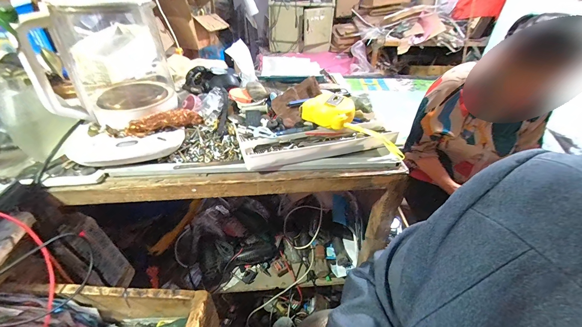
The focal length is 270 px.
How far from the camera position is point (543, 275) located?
17.8cm

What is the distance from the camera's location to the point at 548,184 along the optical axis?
7.63 inches

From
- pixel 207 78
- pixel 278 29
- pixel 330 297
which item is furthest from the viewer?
pixel 278 29

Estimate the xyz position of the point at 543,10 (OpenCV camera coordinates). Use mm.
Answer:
(1547, -941, 1635)

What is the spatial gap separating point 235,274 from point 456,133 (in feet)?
2.91

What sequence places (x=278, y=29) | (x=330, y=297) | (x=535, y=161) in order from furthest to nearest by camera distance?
(x=278, y=29)
(x=330, y=297)
(x=535, y=161)

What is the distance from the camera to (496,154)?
0.96 m

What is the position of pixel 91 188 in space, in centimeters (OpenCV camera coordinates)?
(-29.9, 3.7, 40.0)

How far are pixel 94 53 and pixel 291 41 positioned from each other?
2.25 metres

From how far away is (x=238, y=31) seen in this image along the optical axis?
2011mm

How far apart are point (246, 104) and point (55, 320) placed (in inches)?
16.66

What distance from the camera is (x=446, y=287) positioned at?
0.20 m

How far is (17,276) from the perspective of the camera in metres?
0.38

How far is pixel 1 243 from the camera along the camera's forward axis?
33.5 centimetres

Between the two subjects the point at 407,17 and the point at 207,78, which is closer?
the point at 207,78

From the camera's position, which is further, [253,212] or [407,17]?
[407,17]

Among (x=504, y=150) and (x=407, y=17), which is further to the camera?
(x=407, y=17)

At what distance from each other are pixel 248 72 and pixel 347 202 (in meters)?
0.39

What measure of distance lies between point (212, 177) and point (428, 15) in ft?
7.75

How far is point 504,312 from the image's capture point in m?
0.18

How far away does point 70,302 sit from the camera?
0.38m

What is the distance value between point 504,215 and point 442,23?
2425 millimetres

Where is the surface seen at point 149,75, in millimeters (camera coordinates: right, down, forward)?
(-292, -183, 550)
